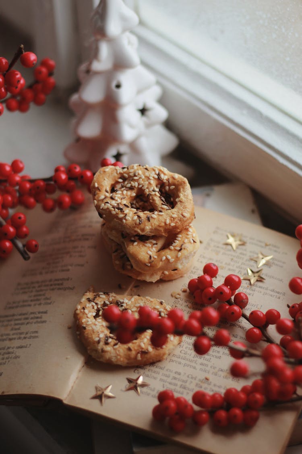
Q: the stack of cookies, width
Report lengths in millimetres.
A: Something like 68 millimeters.
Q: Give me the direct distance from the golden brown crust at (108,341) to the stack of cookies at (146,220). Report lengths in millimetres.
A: roughly 84 millimeters
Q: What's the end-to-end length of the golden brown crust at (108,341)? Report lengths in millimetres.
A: My estimate is 69 millimeters.
